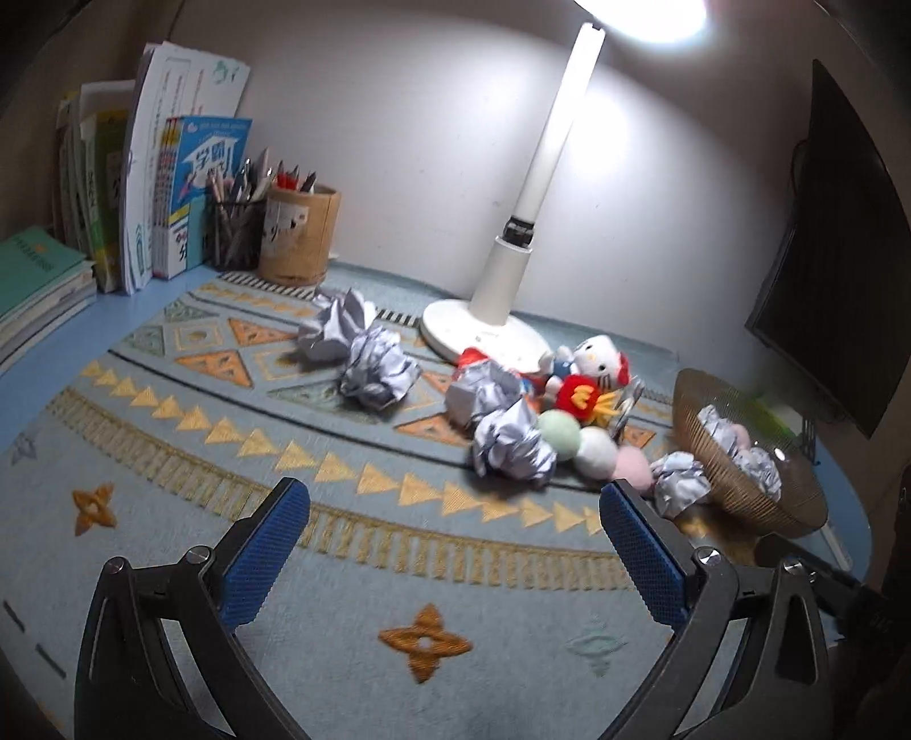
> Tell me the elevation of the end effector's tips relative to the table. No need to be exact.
8 centimeters
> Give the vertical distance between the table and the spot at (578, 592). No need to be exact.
0 centimeters
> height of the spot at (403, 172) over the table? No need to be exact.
16 centimeters
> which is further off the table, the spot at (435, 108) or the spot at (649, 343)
The spot at (435, 108)
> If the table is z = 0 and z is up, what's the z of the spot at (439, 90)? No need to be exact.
29 centimeters
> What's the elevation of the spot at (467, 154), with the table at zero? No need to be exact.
21 centimeters
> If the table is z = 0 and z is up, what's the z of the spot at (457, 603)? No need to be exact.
0 centimeters
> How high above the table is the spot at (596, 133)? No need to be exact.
30 centimeters
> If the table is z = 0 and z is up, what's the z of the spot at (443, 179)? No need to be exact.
16 centimeters
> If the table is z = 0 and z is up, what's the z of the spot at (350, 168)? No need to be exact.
15 centimeters
